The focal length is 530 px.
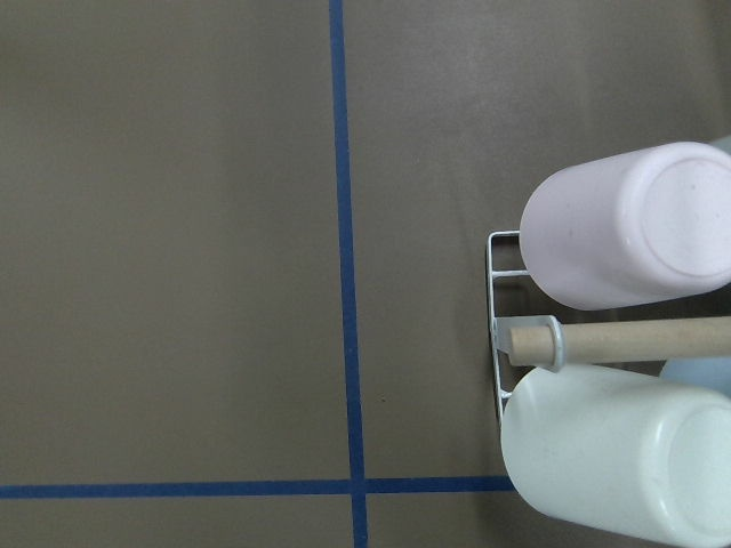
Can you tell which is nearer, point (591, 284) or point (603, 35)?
point (591, 284)

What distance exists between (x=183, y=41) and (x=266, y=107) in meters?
0.086

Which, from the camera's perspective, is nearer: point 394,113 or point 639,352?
point 639,352

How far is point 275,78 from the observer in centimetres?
38.8

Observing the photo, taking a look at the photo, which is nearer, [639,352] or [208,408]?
[639,352]

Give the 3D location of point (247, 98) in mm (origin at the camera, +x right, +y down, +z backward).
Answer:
(-88, -128, -389)

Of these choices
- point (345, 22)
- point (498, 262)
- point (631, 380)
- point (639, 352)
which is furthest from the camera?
point (345, 22)

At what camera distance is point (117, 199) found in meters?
0.397

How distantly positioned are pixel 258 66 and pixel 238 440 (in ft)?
0.889

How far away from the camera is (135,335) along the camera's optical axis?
387 mm

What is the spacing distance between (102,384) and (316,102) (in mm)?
260

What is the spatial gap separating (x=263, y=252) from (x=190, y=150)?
9.7 cm

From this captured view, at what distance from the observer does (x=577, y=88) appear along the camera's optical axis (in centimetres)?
35.8

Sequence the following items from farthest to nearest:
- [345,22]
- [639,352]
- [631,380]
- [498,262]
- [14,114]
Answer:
[14,114]
[345,22]
[498,262]
[631,380]
[639,352]

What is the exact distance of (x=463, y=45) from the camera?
0.371 metres

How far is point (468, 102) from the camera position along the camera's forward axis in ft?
1.205

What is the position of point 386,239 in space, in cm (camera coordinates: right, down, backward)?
(1.4, -2.3, -36.8)

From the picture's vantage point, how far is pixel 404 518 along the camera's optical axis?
0.352m

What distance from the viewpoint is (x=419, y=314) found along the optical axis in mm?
361

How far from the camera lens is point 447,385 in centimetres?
35.5

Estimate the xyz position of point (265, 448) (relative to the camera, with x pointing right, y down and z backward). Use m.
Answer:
(-0.071, 0.123, -0.368)

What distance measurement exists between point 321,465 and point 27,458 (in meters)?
0.223

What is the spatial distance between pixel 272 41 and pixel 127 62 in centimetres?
11.5
